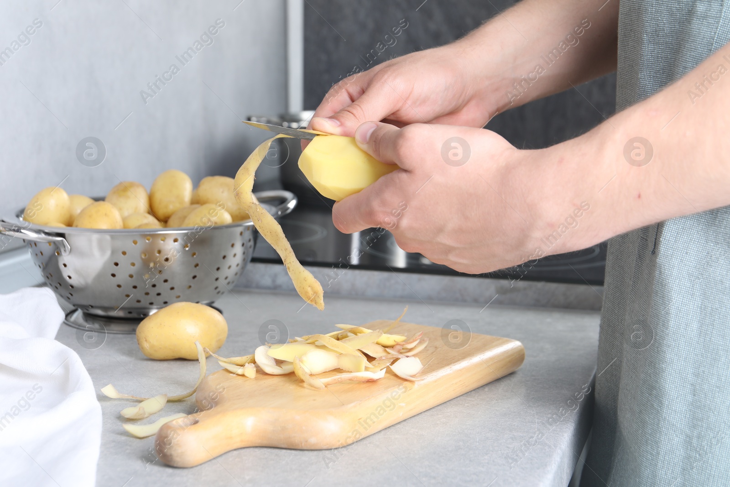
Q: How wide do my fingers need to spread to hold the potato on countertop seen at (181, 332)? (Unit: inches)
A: 1.9 in
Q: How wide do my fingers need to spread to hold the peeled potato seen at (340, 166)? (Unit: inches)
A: 1.8 in
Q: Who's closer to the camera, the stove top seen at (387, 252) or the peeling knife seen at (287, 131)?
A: The peeling knife
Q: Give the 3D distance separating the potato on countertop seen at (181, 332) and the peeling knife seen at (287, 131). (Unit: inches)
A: 7.9 in
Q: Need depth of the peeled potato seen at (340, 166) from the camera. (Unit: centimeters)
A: 72.7 cm
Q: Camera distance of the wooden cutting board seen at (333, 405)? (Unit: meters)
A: 0.691 m
